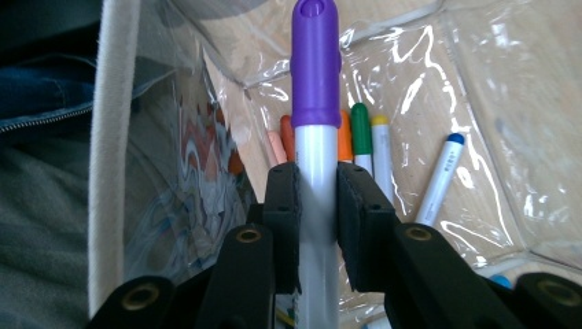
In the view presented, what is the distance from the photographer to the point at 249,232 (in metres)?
0.07

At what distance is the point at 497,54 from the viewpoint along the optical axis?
0.27 m

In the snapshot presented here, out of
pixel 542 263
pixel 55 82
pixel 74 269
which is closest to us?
pixel 74 269

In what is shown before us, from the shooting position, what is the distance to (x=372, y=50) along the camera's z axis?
279mm

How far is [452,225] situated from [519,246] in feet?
0.20

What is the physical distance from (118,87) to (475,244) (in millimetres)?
298

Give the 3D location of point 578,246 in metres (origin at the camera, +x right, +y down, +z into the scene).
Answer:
(0.252, 0.072, 0.260)

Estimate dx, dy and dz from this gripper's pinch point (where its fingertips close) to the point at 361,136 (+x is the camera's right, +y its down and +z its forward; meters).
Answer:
(0.054, -0.031, 0.150)

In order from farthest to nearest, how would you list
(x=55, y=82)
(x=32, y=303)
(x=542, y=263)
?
(x=55, y=82)
(x=542, y=263)
(x=32, y=303)

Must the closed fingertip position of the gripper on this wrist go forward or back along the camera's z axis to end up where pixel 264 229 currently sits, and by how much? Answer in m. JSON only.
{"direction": "back", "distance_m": 0.040}

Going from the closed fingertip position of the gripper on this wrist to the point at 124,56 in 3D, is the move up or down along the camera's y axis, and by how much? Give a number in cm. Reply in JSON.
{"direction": "up", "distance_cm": 3.7}

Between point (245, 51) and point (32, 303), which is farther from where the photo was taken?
point (245, 51)

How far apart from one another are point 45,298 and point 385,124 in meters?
0.29

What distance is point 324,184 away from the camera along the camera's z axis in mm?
100

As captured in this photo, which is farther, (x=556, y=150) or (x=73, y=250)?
(x=556, y=150)

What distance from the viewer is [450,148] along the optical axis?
258 millimetres

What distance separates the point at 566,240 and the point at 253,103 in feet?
1.01

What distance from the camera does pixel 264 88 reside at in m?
0.29

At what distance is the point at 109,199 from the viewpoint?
87mm

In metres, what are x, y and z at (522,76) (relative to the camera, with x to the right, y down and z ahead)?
(0.209, -0.080, 0.267)

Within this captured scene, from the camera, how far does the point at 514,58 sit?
268 mm

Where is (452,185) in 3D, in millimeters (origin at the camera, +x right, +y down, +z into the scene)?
(147, 19, 270)

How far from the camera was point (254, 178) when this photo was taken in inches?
11.20

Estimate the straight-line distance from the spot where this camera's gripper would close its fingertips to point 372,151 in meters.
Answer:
0.17

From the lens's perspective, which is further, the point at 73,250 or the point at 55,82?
the point at 55,82

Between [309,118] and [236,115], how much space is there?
0.647ft

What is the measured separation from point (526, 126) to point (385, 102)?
0.416ft
